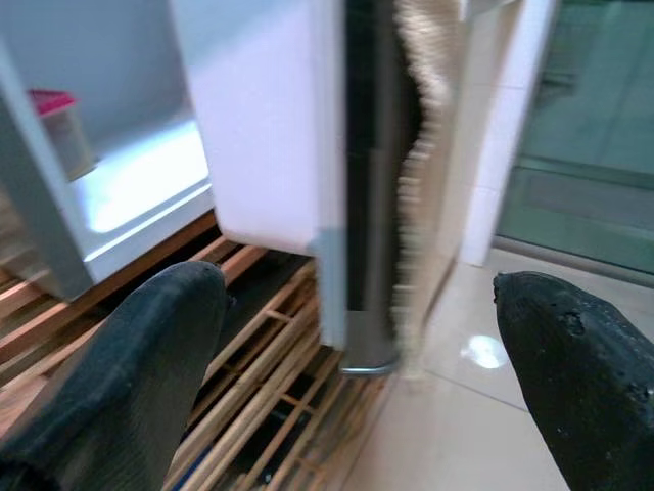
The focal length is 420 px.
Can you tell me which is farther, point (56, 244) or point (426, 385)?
point (426, 385)

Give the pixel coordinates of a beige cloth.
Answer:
(418,153)

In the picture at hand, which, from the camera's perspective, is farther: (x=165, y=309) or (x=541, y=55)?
(x=541, y=55)

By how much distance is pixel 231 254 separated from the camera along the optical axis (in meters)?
0.373

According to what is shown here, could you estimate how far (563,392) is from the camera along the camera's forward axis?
0.074 meters

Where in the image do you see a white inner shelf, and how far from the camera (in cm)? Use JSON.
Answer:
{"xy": [143, 194], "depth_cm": 33.5}

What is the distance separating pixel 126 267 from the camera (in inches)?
13.28

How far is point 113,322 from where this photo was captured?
0.068 m

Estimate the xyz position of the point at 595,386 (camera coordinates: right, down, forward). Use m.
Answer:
(0.043, 0.023, 0.066)

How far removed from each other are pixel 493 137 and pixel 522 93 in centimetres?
12.0

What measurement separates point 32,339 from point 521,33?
1.035 metres

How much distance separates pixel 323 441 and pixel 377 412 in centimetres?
13.8

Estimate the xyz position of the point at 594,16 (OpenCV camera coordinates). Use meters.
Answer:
(0.660, -0.550, 1.027)

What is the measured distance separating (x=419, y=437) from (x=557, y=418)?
891 millimetres

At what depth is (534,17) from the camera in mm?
892

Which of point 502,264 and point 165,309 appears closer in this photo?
point 165,309

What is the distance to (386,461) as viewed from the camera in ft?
2.737

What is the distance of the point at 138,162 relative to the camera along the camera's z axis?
1.229 feet

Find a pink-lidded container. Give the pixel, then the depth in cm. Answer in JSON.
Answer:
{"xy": [61, 128], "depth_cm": 37.2}

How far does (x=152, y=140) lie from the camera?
416 mm
